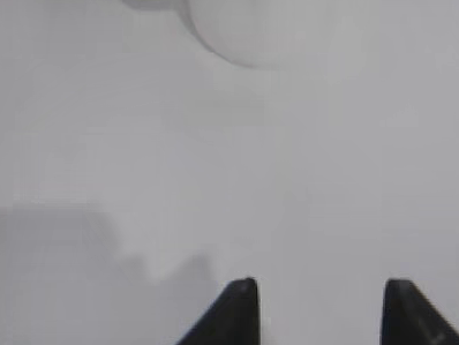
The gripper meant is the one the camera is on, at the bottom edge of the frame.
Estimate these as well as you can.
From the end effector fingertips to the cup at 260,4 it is 218mm.
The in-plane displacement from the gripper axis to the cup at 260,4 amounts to 29mm to the left and 49mm up.
